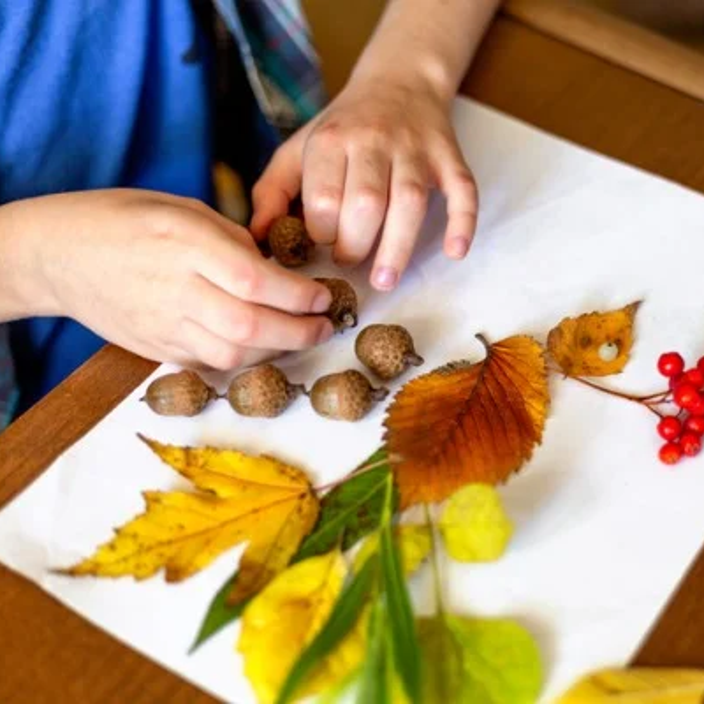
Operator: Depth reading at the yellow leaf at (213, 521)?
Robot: approximately 0.512 m
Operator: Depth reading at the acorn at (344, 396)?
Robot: approximately 0.534 m
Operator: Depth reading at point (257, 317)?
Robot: approximately 0.536 m
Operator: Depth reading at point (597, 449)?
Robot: approximately 0.532 m
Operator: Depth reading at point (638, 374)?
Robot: approximately 0.551 m
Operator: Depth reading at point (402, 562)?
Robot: approximately 0.502 m
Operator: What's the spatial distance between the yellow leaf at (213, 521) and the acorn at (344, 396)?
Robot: approximately 0.055 m
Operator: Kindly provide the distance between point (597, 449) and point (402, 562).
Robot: approximately 0.071 m
